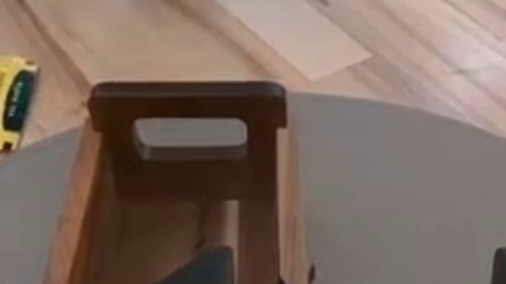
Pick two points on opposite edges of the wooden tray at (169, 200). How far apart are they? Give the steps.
Real size ~ 8.1 cm
Edges: (71, 181), (304, 240)
Apparent size = sqrt((304 - 71)**2 + (240 - 181)**2) = 240 px
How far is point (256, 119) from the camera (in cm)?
24.2
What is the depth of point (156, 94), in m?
0.234
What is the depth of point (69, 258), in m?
0.204
